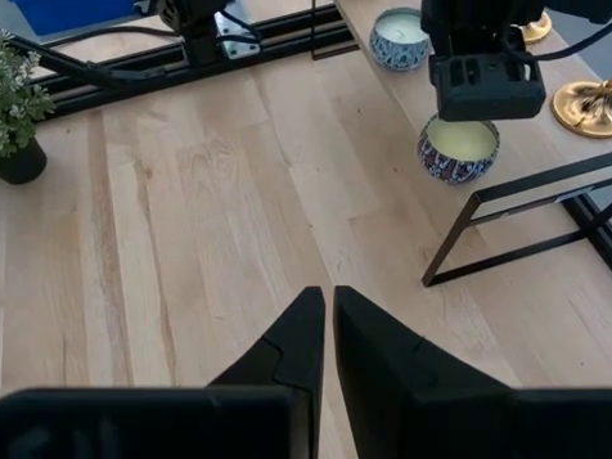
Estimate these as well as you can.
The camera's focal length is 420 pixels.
Depth to the point at [585, 122], please.
=> The distance from the camera to the point at [585, 122] is 15.1 inches.
Camera-to-point at [332, 52] range?
=> From the lens, the point at [332, 52] is about 26.4 inches away.
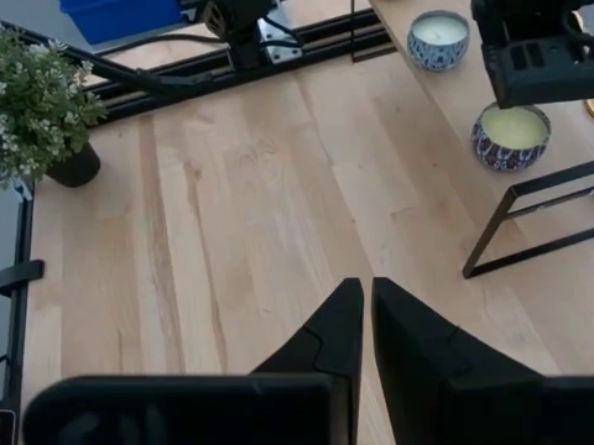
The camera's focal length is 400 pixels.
Depth to the point at [136, 108], please.
=> The distance from the camera to the point at [136, 108] is 25.9 inches.
Camera-to-point at [456, 333] range?
=> From the lens, the point at [456, 333] is about 2.7 inches away.
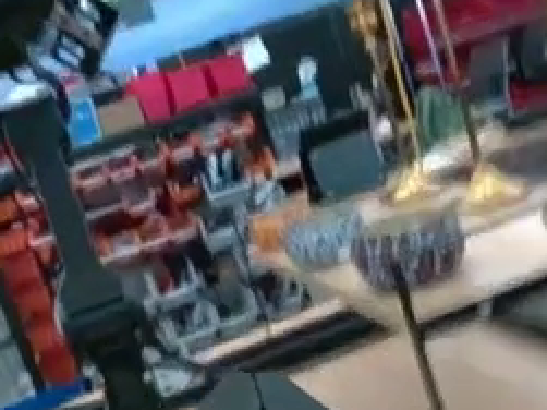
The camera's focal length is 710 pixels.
Depth to the point at [286, 97], please.
=> The distance from the camera to the point at [286, 97] is 214.9 inches.
Camera-to-point at [345, 44] range?
=> From the lens, the point at [345, 44] is about 218.3 inches away.
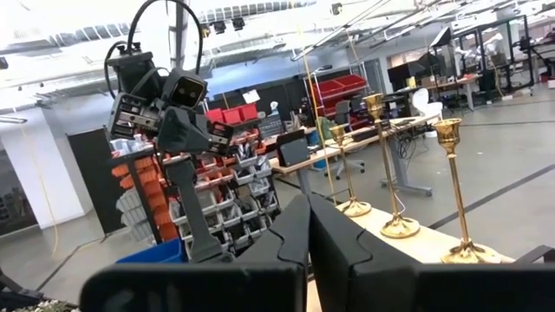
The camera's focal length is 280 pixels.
Depth to the point at [281, 217], please.
=> The distance from the camera to the point at [281, 217] is 3.3 inches.
Camera-to-point at [72, 129] range?
=> From the lens, the point at [72, 129] is about 179.8 inches away.
